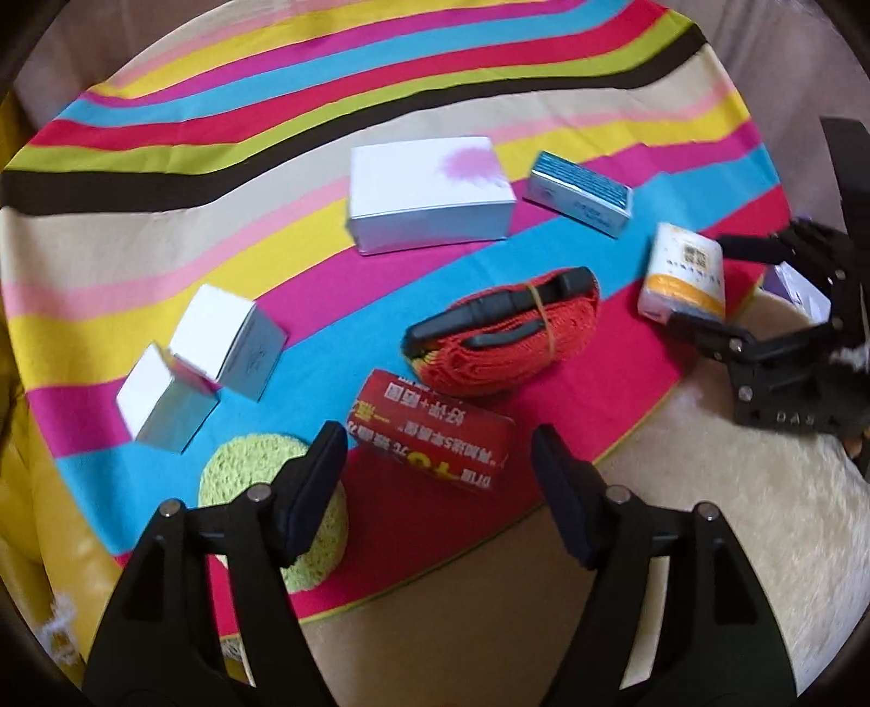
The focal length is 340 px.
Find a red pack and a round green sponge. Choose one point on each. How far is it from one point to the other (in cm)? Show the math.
Red pack: pixel (460, 442), depth ≈ 10.9 cm
Round green sponge: pixel (249, 460), depth ≈ 12.9 cm
Offset in the image plane ≈ 9.7 cm
Depth offset = 12.9 - 10.9 = 2.0 cm
Straight-line distance = √(offset in the image plane² + depth offset²) = √(9.7² + 2.0²) = 9.9 cm
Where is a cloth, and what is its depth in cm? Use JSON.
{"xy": [200, 168], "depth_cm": 21.9}
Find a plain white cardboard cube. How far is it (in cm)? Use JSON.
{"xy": [222, 337], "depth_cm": 12.4}
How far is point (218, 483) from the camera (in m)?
0.123
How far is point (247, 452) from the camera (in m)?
0.131
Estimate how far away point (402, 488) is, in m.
0.140
